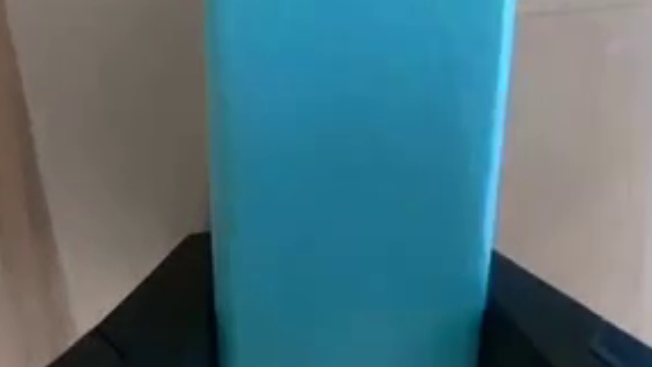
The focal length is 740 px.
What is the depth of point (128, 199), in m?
0.106
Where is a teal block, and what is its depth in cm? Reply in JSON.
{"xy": [361, 23], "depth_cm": 6.9}
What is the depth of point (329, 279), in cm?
7.6
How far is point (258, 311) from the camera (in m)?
0.077
